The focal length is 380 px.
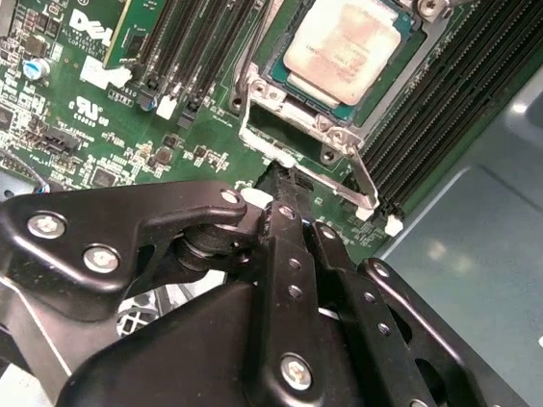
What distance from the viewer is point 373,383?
0.235 feet

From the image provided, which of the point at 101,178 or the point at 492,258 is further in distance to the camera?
the point at 101,178

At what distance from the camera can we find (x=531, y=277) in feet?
0.487

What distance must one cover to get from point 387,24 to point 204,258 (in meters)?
0.134

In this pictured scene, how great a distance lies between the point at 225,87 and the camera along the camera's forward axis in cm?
18.8

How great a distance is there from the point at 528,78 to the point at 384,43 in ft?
0.260

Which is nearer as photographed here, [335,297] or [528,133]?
[335,297]

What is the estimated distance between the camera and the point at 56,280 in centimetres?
6.2

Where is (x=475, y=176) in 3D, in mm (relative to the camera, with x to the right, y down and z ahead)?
(104, -14, 199)

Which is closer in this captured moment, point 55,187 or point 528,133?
point 528,133

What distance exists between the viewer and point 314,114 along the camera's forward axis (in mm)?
192

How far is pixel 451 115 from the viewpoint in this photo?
19.9cm

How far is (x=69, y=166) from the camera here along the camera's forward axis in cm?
20.3

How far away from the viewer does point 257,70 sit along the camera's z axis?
182mm

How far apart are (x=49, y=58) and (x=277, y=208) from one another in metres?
0.139

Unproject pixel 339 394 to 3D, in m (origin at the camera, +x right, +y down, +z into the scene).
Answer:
(0.013, 0.035, 0.070)

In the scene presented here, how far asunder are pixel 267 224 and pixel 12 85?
6.22 inches

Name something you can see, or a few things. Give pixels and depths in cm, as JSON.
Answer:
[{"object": "board", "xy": [192, 106], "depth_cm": 17.7}, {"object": "cover", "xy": [324, 132], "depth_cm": 19.5}, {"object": "cpu", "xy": [346, 42], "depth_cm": 17.3}]
